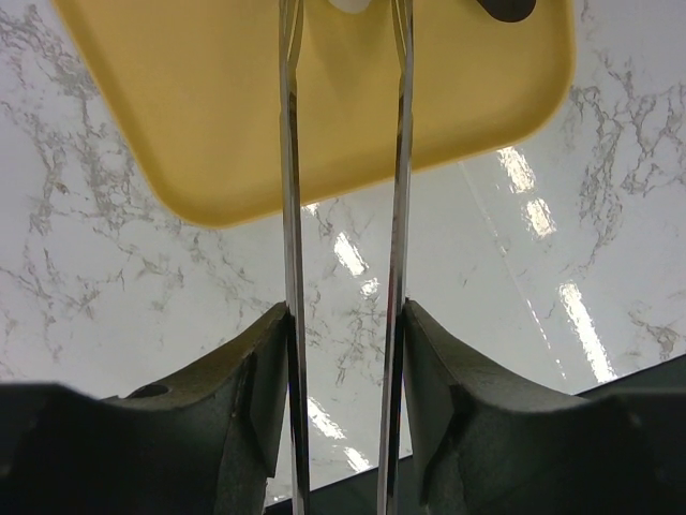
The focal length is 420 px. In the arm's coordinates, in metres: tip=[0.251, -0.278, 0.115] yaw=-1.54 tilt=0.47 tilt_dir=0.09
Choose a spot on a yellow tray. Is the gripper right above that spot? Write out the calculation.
Yellow tray: pixel (184, 70)
Where the gripper would land: (351, 219)
Error right in the image ≈ -0.083 m
Error up in the image ≈ 0.082 m
Image right, in the arm's axes = (cos(yaw), sin(yaw)) = (cos(-1.54), sin(-1.54)) = (0.031, -1.000)
Image up, in the arm's axes = (-sin(yaw), cos(yaw)) = (1.000, 0.031)
Move = error right × image right + error up × image up = -0.083 × (0.031, -1.000) + 0.082 × (1.000, 0.031) = (0.079, 0.086) m
Goal = tip + move = (0.251, -0.278) + (0.079, 0.086) = (0.330, -0.192) m
Distance to move = √(0.079² + 0.086²) = 0.117 m
Lined up (within 0.02 m)? 0.117 ≥ 0.02, so no
